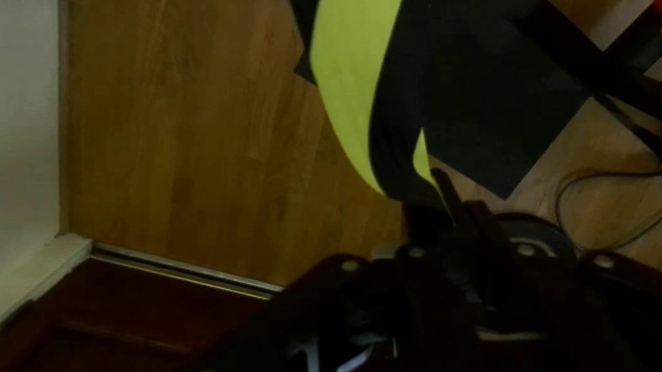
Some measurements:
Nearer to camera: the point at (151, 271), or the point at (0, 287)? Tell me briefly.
Should be the point at (0, 287).
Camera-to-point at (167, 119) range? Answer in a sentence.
Its depth is about 44.9 inches.
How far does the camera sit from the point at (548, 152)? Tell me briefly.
Estimated at 42.2 inches.
